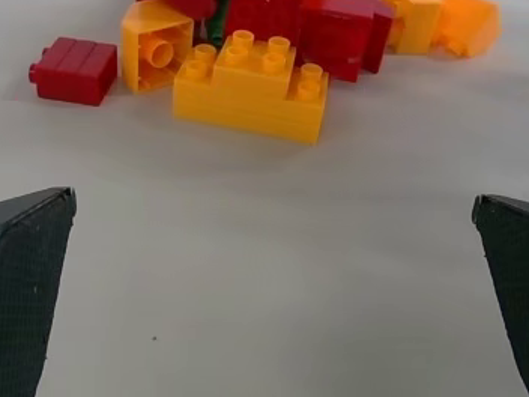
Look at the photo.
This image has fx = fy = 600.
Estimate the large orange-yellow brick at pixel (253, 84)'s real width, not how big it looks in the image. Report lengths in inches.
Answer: Somewhere near 1.5in.
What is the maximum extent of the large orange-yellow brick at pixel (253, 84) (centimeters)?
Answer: Maybe 6.1cm.
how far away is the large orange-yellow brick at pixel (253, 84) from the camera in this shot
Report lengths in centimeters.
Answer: Somewhere near 23.6cm.
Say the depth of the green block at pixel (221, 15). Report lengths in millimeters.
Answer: Close to 265mm.
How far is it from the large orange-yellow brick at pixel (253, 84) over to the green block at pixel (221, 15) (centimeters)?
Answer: The distance is about 4.8cm.
